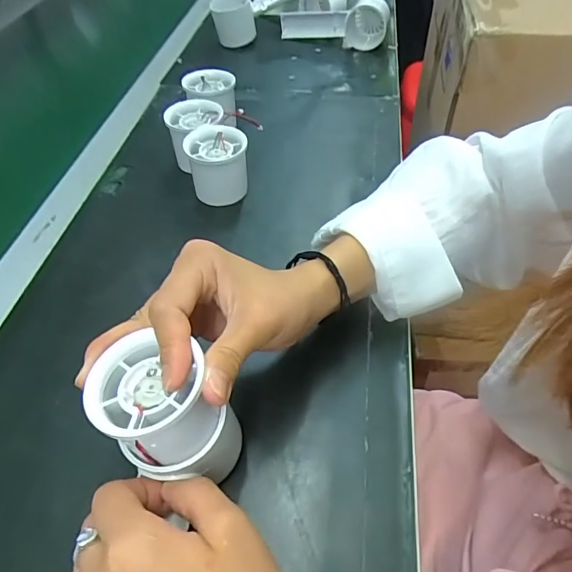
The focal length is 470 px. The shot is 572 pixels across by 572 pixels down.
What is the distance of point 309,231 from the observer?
41.7cm

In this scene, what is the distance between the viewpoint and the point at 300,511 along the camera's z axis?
260mm

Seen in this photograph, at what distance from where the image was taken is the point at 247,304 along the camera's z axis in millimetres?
235

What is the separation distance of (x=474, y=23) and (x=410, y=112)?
836 mm

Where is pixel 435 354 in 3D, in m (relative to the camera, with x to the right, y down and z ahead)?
(0.231, 0.105, 0.719)

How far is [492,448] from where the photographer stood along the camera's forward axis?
1.314 feet

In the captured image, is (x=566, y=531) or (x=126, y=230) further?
(x=126, y=230)

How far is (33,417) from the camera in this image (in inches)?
11.60

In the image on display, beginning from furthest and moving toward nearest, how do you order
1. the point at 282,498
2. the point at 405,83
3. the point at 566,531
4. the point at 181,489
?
1. the point at 405,83
2. the point at 566,531
3. the point at 282,498
4. the point at 181,489

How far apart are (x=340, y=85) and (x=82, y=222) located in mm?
386

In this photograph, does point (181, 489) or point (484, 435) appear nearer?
point (181, 489)

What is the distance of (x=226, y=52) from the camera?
70.1 centimetres

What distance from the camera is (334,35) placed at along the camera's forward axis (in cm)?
72.8

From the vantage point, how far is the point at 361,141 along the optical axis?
530 millimetres

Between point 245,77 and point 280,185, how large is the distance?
24.6 centimetres

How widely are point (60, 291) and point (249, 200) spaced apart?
0.613 ft

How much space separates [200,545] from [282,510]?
0.086 m

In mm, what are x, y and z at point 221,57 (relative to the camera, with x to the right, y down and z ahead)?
(-96, -339, 695)

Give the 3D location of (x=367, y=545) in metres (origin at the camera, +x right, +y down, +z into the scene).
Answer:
(0.043, 0.139, 0.249)

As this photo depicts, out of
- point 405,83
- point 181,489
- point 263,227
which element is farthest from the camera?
point 405,83

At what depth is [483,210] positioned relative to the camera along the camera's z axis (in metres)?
0.330

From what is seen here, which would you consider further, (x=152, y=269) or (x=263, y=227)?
(x=263, y=227)

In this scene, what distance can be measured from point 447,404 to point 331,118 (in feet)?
1.161
